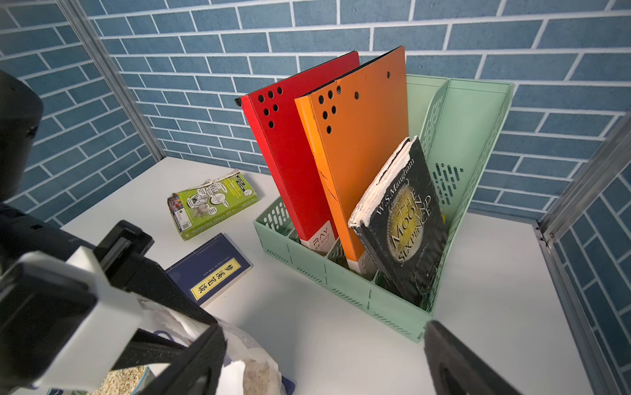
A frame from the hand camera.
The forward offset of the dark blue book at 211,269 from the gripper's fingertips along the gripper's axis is 29 cm.
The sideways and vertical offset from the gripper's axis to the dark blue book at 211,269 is 23 cm left and 23 cm down.
